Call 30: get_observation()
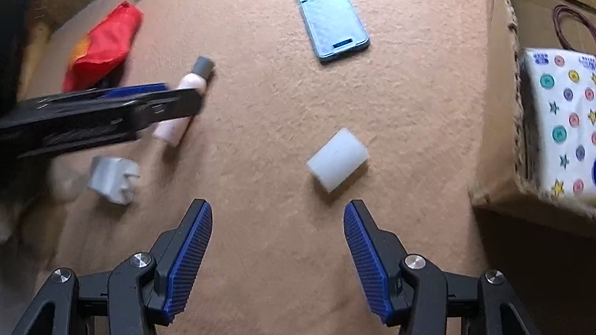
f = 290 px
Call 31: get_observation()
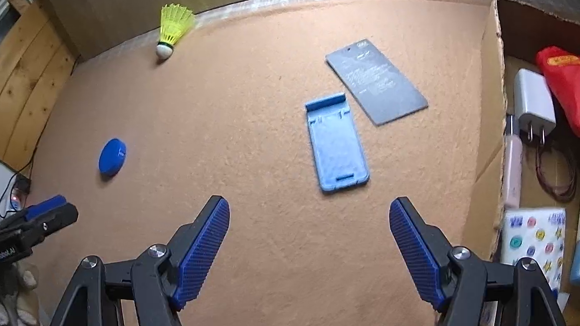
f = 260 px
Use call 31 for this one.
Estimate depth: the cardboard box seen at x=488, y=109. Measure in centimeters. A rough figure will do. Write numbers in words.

fifteen centimetres

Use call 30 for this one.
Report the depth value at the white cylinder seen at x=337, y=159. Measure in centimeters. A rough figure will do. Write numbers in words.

fourteen centimetres

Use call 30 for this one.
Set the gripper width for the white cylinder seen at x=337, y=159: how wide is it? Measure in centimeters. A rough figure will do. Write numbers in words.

two centimetres

